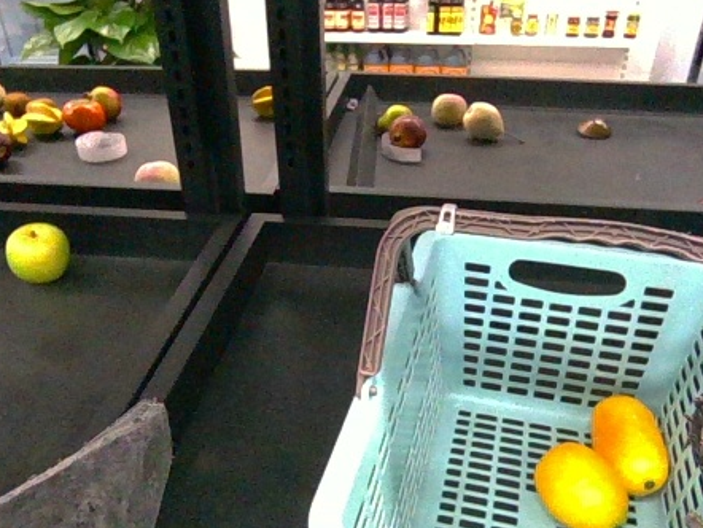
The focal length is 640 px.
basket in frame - Yes
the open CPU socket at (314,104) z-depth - Not found
